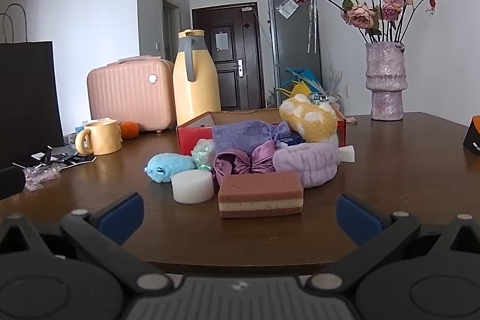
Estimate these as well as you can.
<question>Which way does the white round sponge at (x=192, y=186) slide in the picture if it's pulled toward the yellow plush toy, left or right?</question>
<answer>Right.</answer>
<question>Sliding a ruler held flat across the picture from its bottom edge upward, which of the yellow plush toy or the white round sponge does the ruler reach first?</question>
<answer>The white round sponge.</answer>
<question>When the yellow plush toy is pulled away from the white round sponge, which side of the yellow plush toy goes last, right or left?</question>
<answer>Left.</answer>
